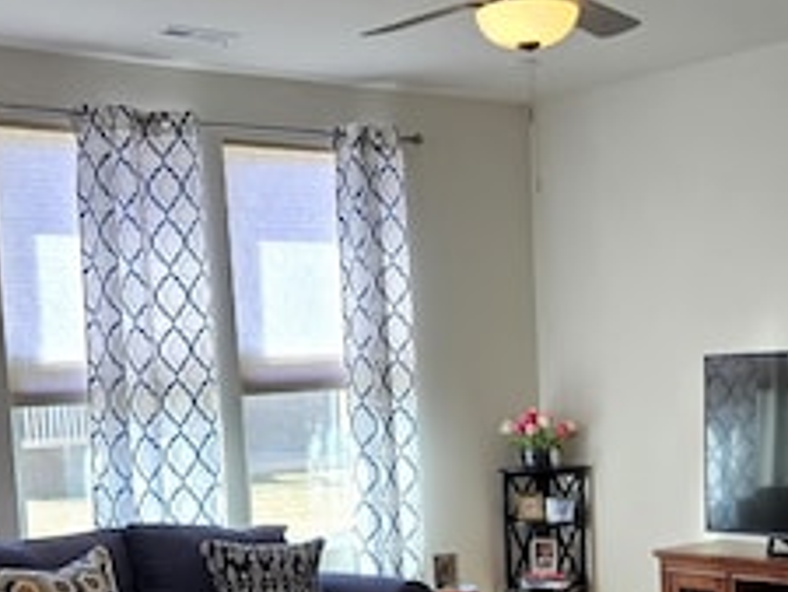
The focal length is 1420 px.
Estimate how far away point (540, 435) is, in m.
6.67
